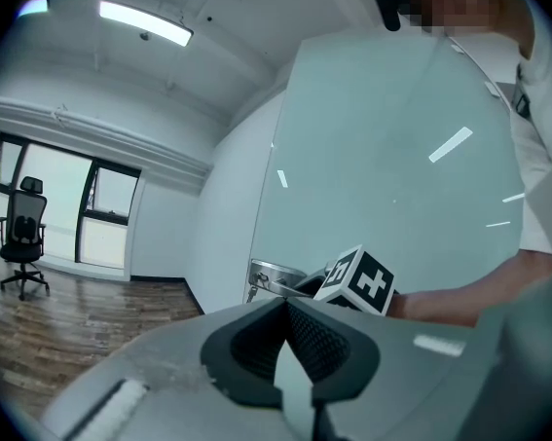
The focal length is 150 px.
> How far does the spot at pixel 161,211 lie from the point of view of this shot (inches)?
75.1
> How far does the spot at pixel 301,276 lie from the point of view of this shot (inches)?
14.9
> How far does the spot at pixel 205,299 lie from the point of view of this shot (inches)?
57.2
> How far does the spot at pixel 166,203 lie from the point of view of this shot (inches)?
77.2
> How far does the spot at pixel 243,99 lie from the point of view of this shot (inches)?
79.8
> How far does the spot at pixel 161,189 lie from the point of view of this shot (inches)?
74.0
